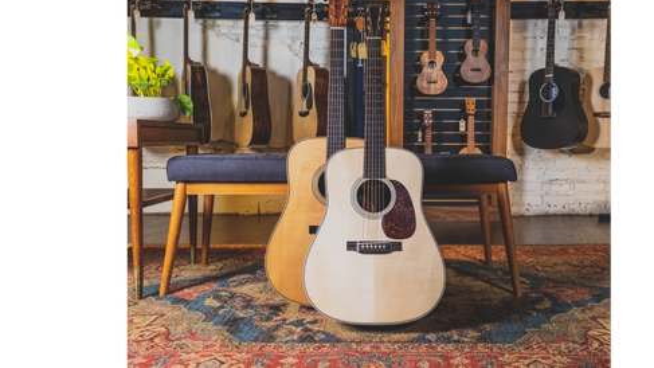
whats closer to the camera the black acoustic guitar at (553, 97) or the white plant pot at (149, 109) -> Going with the white plant pot.
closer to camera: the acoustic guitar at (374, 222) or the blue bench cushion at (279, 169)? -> I'd say the acoustic guitar.
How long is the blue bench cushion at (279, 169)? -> I make the blue bench cushion at (279, 169) about 125 cm.
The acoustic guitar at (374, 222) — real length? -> 96 cm, roughly.
